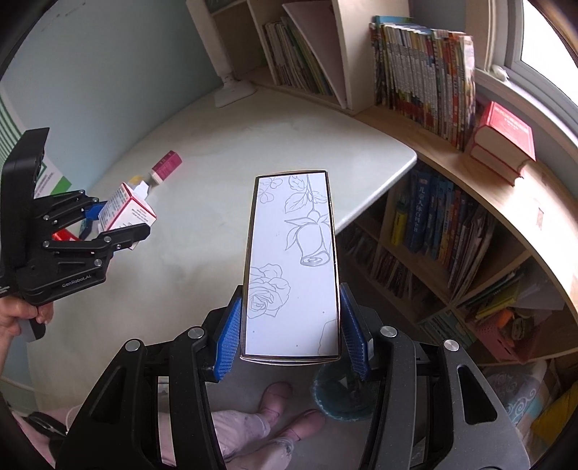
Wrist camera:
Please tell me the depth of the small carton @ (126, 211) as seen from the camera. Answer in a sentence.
The estimated depth of the small carton @ (126, 211) from the camera is 6.0 in.
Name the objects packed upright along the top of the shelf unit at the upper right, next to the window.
They are a row of books.
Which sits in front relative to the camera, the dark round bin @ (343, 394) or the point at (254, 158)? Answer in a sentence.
In the depth comparison of the dark round bin @ (343, 394) and the point at (254, 158), the closer one is the point at (254, 158).
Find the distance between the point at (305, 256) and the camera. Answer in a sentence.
From where the picture was taken, the point at (305, 256) is about 4.3 in away.
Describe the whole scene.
A white-topped desk stands in a room beside wooden shelves filled with books, with a window at the upper right. A hand at the left holds a black gripper that is grasping a small white and red box over the desk. In the foreground is a rectangular panel with flower line drawings between black gripper parts, and a seated person's legs are visible below.
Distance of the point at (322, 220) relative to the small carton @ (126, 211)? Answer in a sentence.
The small carton @ (126, 211) and the point at (322, 220) are 6.4 in apart.
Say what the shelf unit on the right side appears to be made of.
Light brown wood
